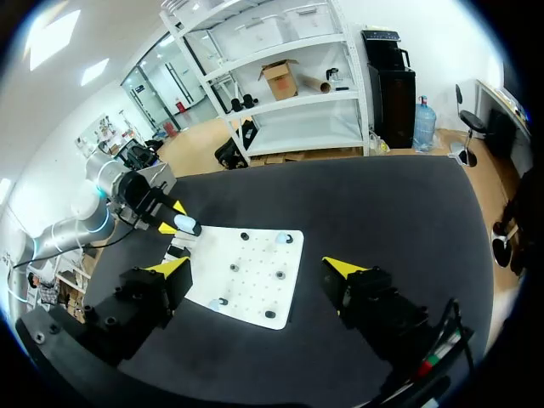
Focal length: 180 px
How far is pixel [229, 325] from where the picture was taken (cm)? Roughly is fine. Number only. 22
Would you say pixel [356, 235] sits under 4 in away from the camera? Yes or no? no
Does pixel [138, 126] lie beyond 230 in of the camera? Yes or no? no
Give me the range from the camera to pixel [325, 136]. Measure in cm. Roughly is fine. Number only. 141
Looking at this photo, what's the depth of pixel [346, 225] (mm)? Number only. 264
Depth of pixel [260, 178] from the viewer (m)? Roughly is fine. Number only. 0.42
